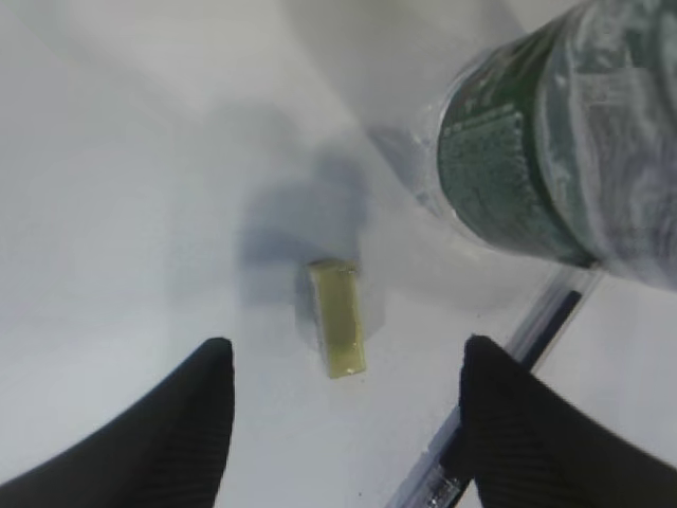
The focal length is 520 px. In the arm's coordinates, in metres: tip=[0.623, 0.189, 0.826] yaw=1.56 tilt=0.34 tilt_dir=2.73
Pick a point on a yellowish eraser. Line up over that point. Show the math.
Yellowish eraser: pixel (340, 318)
Where the gripper would land: (333, 341)
Error right in the image ≈ 0.002 m
Error up in the image ≈ 0.006 m
Image right, in the arm's axes = (cos(yaw), sin(yaw)) = (cos(1.56), sin(1.56)) = (0.011, 1.000)
Image up, in the arm's axes = (-sin(yaw), cos(yaw)) = (-1.000, 0.011)
Move = error right * image right + error up * image up = 0.002 * (0.011, 1.000) + 0.006 * (-1.000, 0.011) = (-0.006, 0.002) m
New position = tip + move = (0.623, 0.189) + (-0.006, 0.002) = (0.617, 0.191) m
Length of the move = sqrt((-0.006)^2 + 0.002^2) = 0.006 m
Already lined up (within 0.02 m)? 0.006 < 0.02, so yes
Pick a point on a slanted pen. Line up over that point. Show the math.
Slanted pen: pixel (530, 340)
Where the gripper would land: (333, 341)
Error right in the image ≈ 0.070 m
Error up in the image ≈ -0.006 m
Image right, in the arm's axes = (cos(yaw), sin(yaw)) = (cos(1.56), sin(1.56)) = (0.011, 1.000)
Image up, in the arm's axes = (-sin(yaw), cos(yaw)) = (-1.000, 0.011)
Move = error right * image right + error up * image up = 0.070 * (0.011, 1.000) + (-0.006) * (-1.000, 0.011) = (0.007, 0.070) m
New position = tip + move = (0.623, 0.189) + (0.007, 0.070) = (0.630, 0.259) m
Length of the move = sqrt(0.007^2 + 0.070^2) = 0.070 m
Already lined up (within 0.02 m)? 0.070 >= 0.02, so no
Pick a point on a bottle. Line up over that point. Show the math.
Bottle: pixel (549, 148)
Where the gripper would land: (333, 341)
Error right in the image ≈ 0.027 m
Error up in the image ≈ 0.048 m
Image right, in the arm's axes = (cos(yaw), sin(yaw)) = (cos(1.56), sin(1.56)) = (0.011, 1.000)
Image up, in the arm's axes = (-sin(yaw), cos(yaw)) = (-1.000, 0.011)
Move = error right * image right + error up * image up = 0.027 * (0.011, 1.000) + 0.048 * (-1.000, 0.011) = (-0.048, 0.028) m
New position = tip + move = (0.623, 0.189) + (-0.048, 0.028) = (0.575, 0.217) m
Length of the move = sqrt((-0.048)^2 + 0.028^2) = 0.056 m
Already lined up (within 0.02 m)? 0.056 >= 0.02, so no
